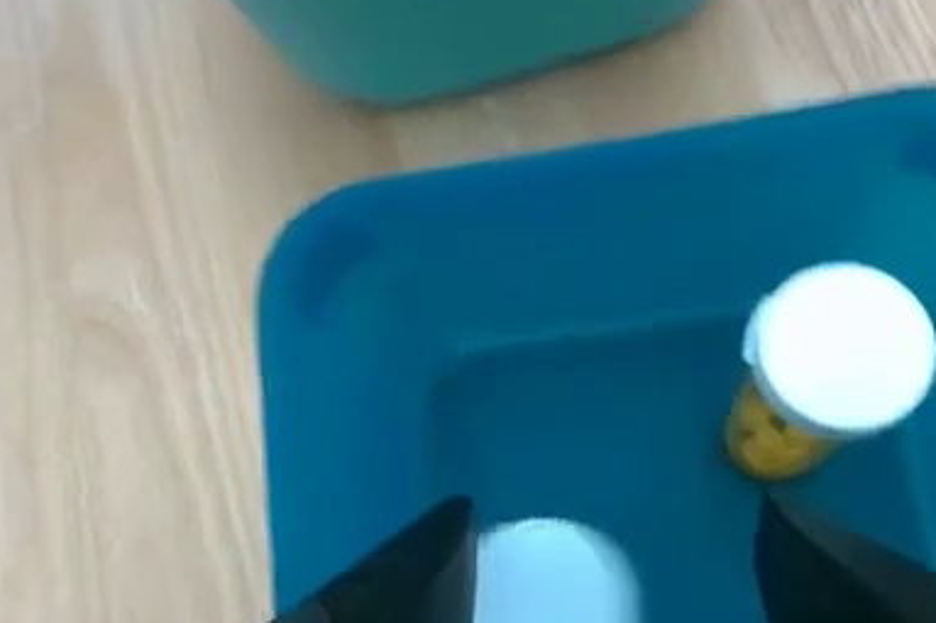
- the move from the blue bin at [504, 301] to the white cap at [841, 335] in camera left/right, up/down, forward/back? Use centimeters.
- Right: 5.2 cm, down: 1.1 cm, back: 5.0 cm.
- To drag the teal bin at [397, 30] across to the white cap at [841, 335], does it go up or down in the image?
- Down.
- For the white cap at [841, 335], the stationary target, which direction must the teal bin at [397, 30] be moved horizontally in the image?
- Right.
